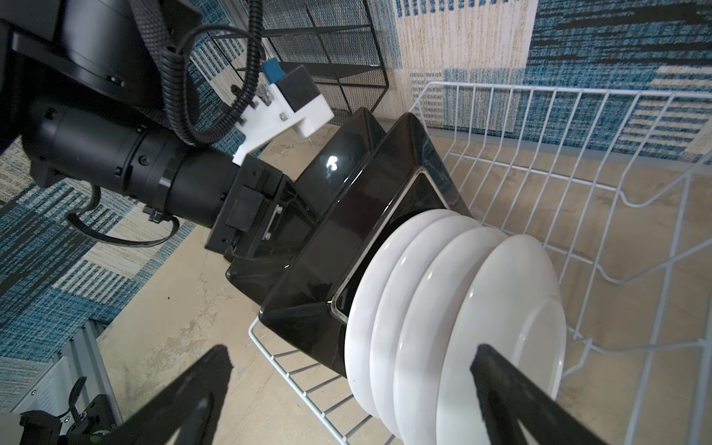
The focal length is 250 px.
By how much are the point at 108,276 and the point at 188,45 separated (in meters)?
0.70

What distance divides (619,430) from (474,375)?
0.28 meters

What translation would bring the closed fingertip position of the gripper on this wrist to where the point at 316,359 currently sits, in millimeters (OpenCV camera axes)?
(-28, 56, 110)

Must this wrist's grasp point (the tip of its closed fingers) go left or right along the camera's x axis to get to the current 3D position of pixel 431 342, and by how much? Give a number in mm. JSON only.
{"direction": "right", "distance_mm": 55}

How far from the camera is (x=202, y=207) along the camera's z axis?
0.17 meters

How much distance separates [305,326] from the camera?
19.3 cm

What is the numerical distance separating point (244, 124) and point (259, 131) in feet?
0.04

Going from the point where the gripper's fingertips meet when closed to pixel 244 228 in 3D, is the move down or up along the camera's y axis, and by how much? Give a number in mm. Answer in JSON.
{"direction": "up", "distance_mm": 45}

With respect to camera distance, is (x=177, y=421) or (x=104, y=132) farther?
(x=104, y=132)

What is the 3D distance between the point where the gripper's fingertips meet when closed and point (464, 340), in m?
0.10

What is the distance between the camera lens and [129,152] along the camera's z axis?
15.1 centimetres

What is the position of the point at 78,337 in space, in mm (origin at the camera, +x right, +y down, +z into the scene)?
(-622, 250, 566)

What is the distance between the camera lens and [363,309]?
193 millimetres

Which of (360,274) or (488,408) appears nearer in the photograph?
(488,408)

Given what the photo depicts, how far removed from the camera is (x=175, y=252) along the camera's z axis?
0.61 metres

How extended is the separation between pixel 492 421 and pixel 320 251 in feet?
0.46

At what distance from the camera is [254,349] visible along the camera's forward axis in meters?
0.40

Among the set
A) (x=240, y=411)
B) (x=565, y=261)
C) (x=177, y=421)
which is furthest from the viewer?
(x=240, y=411)

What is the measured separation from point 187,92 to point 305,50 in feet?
1.72

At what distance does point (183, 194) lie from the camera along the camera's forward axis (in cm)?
16.7

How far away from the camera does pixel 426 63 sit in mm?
468

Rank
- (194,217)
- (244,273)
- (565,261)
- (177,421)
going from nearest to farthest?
(177,421) → (194,217) → (244,273) → (565,261)

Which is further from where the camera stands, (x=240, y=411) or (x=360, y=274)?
(x=240, y=411)

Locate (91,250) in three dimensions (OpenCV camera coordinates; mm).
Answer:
(-581, 65, 555)

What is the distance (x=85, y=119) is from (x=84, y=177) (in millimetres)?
32

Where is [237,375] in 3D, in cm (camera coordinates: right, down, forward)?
(-17.8, 22.8, 38.9)

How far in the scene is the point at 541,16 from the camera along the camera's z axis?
1.086ft
